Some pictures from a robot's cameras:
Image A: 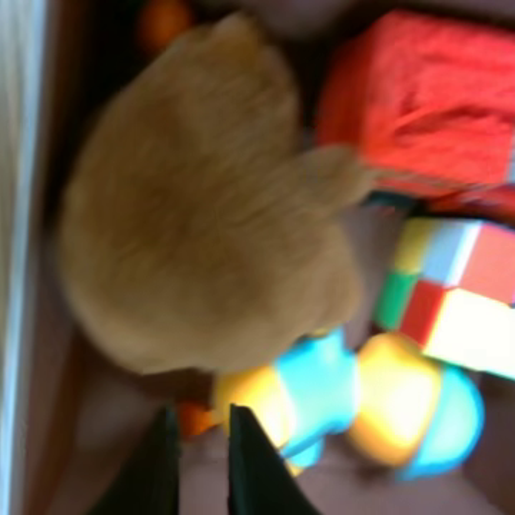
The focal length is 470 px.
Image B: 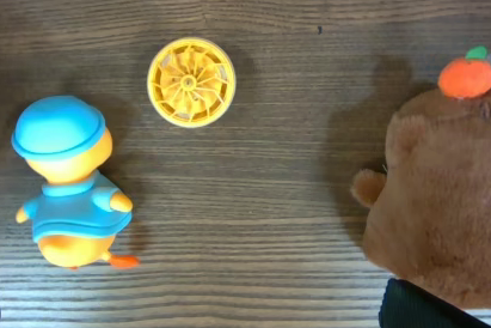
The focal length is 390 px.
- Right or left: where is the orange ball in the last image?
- Right
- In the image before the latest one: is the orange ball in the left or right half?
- Left
